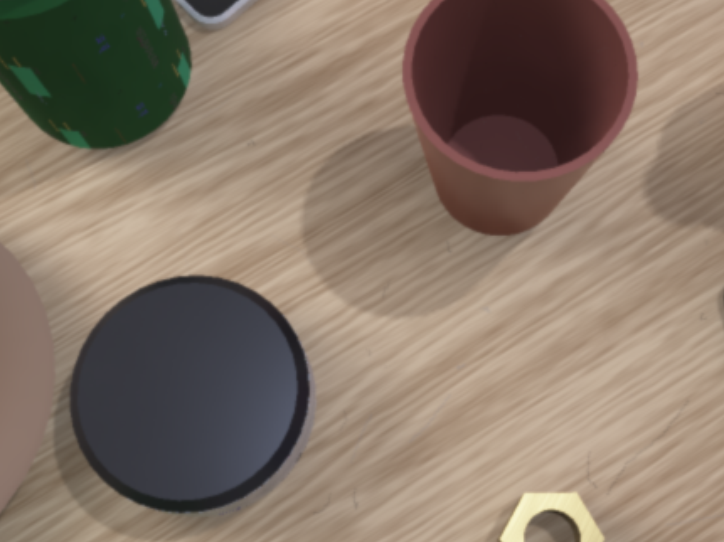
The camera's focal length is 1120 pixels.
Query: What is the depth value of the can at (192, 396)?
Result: 394 mm
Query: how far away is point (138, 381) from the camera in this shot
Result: 397 mm
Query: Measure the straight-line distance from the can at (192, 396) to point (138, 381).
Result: 20 mm
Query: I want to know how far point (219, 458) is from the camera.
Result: 388 mm
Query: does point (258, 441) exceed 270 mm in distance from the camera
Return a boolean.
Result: true
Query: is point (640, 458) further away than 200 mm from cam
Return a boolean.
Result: true
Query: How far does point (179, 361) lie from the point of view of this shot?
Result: 398 mm
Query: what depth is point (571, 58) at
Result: 394 mm
